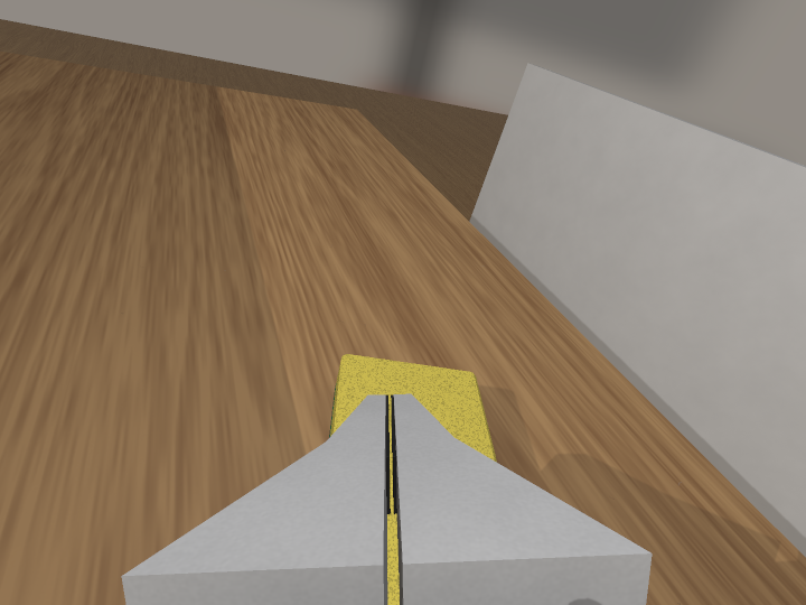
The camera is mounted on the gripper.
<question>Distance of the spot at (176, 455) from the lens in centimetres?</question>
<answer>16.8 centimeters</answer>
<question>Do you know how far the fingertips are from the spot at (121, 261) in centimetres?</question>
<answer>22.4 centimeters</answer>
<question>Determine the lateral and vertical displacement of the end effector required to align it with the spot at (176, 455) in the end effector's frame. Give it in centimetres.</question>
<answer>left by 8.7 centimeters and down by 3.8 centimeters</answer>
